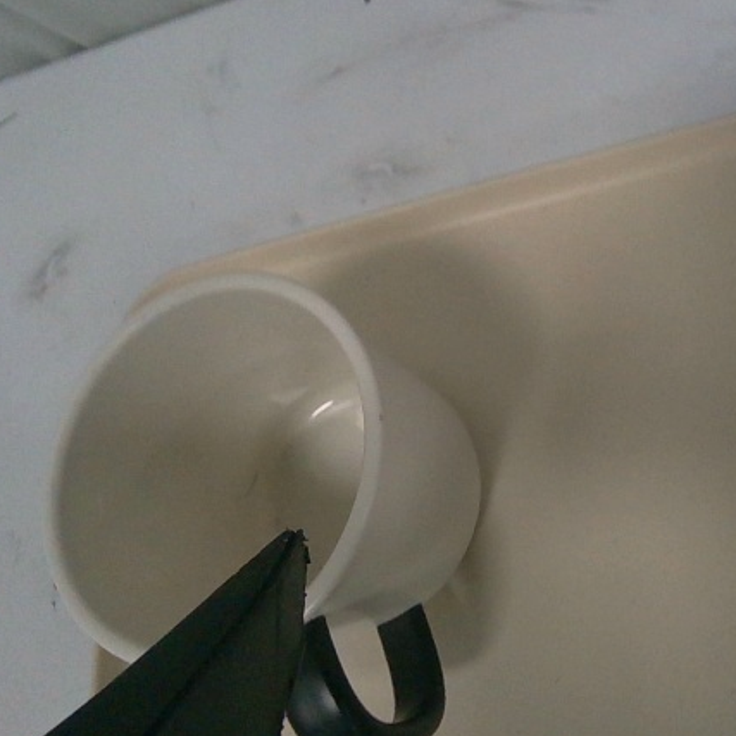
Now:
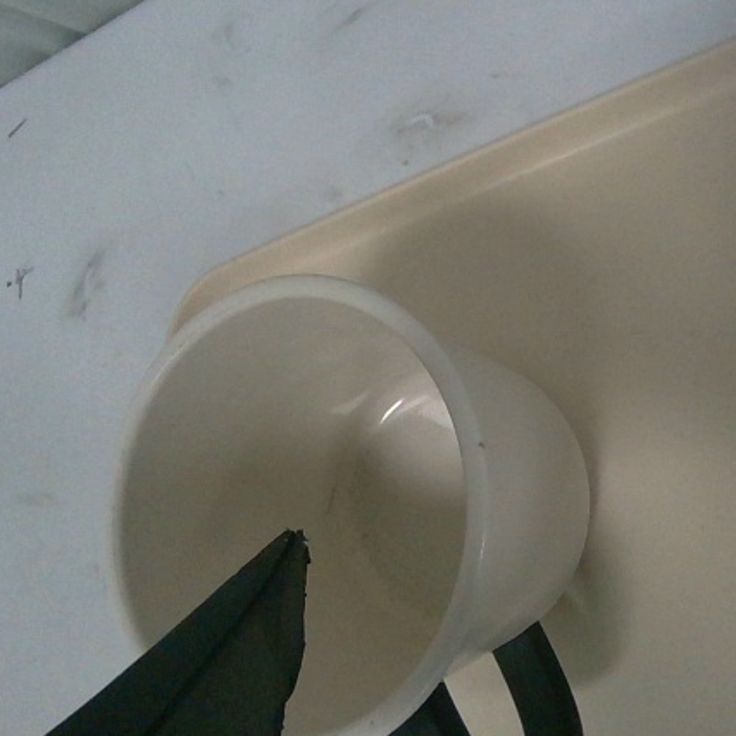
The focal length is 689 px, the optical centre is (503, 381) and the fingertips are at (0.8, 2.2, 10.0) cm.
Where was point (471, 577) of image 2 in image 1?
[353, 537]
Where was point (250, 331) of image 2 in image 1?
[202, 315]
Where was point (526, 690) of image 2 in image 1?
[401, 660]
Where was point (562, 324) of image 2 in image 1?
[479, 352]
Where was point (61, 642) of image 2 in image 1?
out of view
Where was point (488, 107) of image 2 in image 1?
[440, 164]
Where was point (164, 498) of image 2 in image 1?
[104, 456]
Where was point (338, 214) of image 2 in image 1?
[296, 236]
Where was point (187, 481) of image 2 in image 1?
[125, 440]
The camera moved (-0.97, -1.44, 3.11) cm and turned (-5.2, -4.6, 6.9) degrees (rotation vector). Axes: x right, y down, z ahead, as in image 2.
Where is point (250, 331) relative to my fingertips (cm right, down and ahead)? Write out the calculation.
Match in image 1: (202, 315)
Lens distortion: small
Without the rotation = (202, 315) rotated by (5.2, 4.6, -6.9) degrees = (254, 287)
Disparity in y = 287 − 331 = -44 px
Pixels from centre = 287 − 381 = -94 px
Depth = (focal length × move down − pixels from centre × move ahead) / disparity = (689 × (-1.44) − (-94) × 3.11) / (-44) = (-992.16 − (-292.34)) / (-44) = -699.82 / (-44) = 15.9 cm
Right of the camera = (x − centre x) × depth / focal length = (250 − 503) × 15.9 / 689 = -5.8 cm
Down from the camera = (y − centre y) × depth / focal length = (331 − 381) × 15.9 / 689 = -1.2 cm
From the fingertips = (right, down, depth) − fingertips = (-5.8, -1.2, 15.9) − (0.8, 2.2, 10.0) = (-6.6, -3.4, 5.9) cm
Between the fingers? no
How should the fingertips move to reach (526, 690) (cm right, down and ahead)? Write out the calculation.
Match in image 1: (401, 660)
Lens distortion: small
Without the rotation = (401, 660) rotated by (5.2, 4.6, -6.9) degrees = (488, 595)
Disparity in y = 595 − 690 = -95 px
Pixels from centre = 595 − 381 = 214 px
Depth = (focal length × move down − pixels from centre × move ahead) / disparity = (689 × (-1.44) − 214 × 3.11) / (-95) = (-992.16 − 665.54) / (-95) = -1657.7 / (-95) = 17.4 cm
Right of the camera = (x − centre x) × depth / focal length = (526 − 503) × 17.4 / 689 = 0.6 cm
Down from the camera = (y − centre y) × depth / focal length = (690 − 381) × 17.4 / 689 = 7.8 cm
From the fingertips = (right, down, depth) − fingertips = (0.6, 7.8, 17.4) − (0.8, 2.2, 10.0) = (-0.2, 5.6, 7.4) cm
Between the fingers? no
